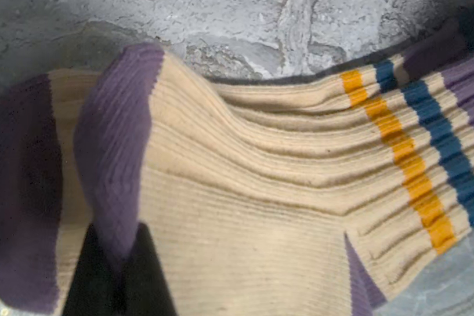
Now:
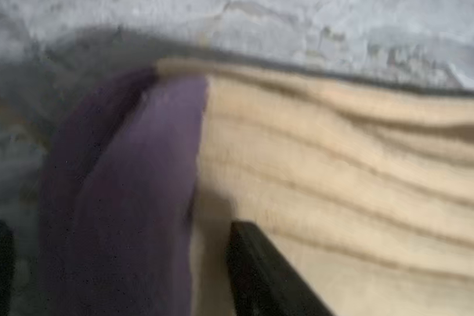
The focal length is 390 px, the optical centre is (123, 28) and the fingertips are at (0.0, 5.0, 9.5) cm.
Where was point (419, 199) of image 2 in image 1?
[248, 148]
